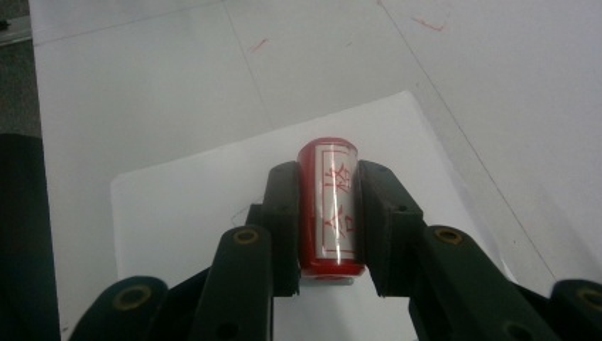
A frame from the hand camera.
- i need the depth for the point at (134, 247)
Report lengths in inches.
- 5.1 in
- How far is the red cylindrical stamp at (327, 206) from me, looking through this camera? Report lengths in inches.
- 3.5 in
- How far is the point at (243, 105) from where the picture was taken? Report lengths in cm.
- 15.8 cm
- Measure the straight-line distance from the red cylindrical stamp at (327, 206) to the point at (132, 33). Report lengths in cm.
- 15.8 cm
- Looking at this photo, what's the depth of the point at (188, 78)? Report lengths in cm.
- 16.3 cm
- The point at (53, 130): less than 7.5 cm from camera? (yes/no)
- No
